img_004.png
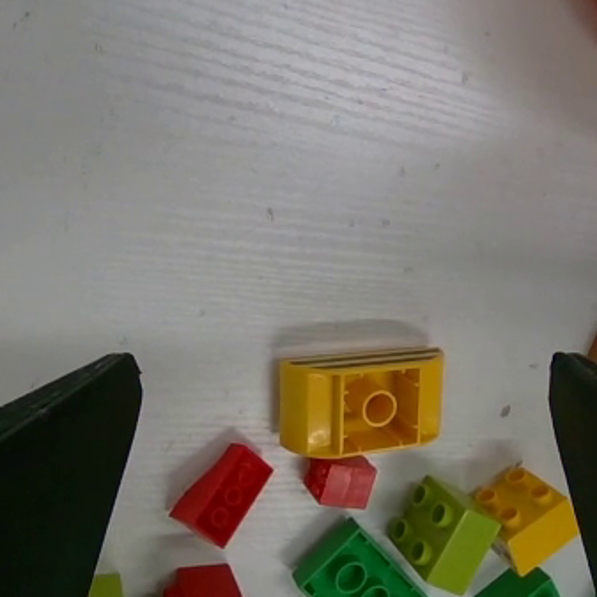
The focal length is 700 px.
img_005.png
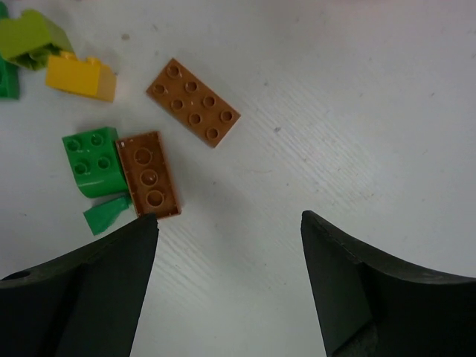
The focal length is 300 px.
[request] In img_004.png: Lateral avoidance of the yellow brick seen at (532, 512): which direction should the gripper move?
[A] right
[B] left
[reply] B
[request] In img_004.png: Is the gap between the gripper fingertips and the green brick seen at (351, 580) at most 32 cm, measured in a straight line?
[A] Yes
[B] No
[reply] A
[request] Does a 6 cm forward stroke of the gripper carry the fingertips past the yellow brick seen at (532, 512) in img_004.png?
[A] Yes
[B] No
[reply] A
